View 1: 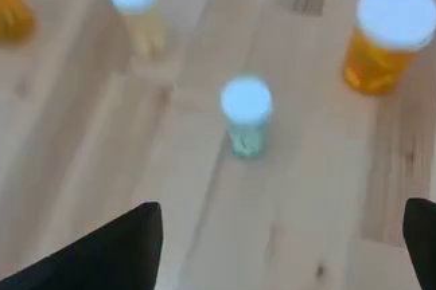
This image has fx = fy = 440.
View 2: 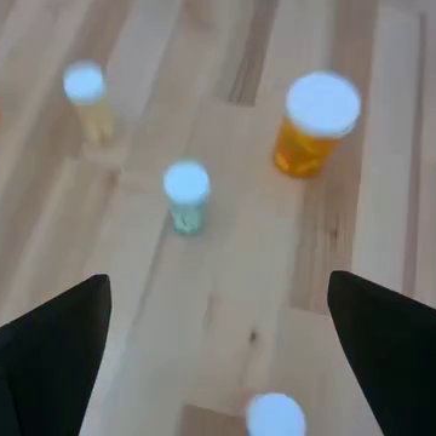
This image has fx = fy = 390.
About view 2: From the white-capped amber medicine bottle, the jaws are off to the left as seen in the photo.
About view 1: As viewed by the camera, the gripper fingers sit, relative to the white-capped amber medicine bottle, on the left.
